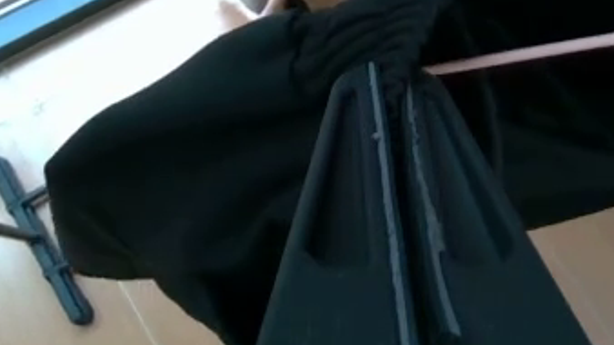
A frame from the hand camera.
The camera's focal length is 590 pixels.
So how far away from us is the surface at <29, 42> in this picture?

1.37 metres

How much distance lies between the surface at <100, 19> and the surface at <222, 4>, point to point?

0.29 metres

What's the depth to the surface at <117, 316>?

1.27 metres

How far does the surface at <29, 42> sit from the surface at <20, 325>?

0.62 metres

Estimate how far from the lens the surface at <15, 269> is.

1.28 metres

